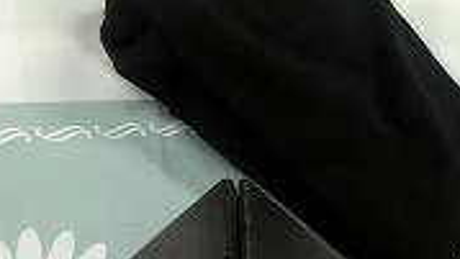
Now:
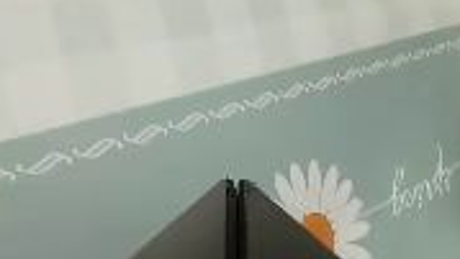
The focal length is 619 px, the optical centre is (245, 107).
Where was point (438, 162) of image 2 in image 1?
out of view
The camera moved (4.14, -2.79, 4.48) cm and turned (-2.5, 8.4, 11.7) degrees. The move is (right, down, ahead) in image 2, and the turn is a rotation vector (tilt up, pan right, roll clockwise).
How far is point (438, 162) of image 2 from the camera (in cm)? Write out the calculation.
Same point in image 1: out of view, so can't triangulate
Depth ≈ 57.4 cm
